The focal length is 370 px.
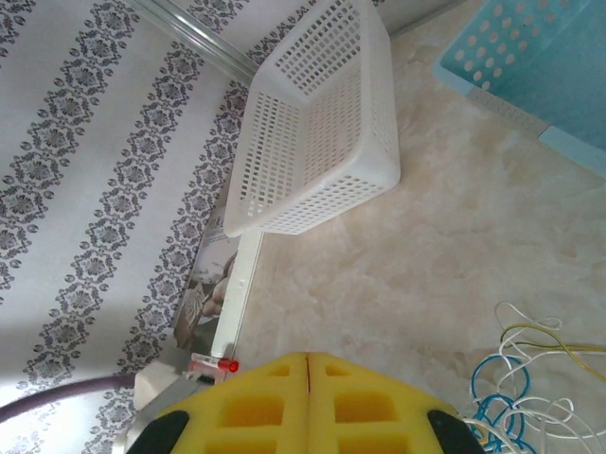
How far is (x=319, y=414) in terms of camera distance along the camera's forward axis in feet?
0.206

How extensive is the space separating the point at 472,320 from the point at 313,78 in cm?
49.1

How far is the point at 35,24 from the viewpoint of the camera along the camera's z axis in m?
0.591

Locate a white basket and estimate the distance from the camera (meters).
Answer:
(317,132), 0.612 meters

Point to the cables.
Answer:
[519,383]

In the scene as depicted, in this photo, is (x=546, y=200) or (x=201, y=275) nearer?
(x=546, y=200)

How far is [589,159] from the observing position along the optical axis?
209 mm

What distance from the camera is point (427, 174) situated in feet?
1.340

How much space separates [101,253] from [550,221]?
2.167 ft

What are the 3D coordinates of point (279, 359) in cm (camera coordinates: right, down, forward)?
(-0.5, 3.0, 8.5)

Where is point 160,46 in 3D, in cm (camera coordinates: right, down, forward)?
(-27.3, -35.3, 70.7)

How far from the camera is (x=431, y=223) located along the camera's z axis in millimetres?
380

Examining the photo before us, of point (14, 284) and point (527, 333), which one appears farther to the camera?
point (14, 284)

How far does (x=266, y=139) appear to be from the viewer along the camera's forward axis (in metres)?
0.605

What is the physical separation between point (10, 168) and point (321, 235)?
496 mm

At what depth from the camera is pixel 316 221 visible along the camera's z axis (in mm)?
503

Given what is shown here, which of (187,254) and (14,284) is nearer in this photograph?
(14,284)

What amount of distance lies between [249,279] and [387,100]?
34.3 centimetres

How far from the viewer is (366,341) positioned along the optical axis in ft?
1.272
